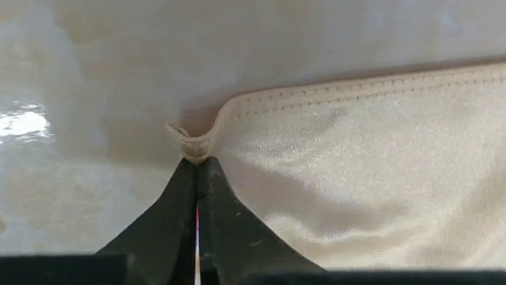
Please say distance from gripper finger tip until the cloth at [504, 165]. Answer in centimetres. Roughly is fine.
11 cm
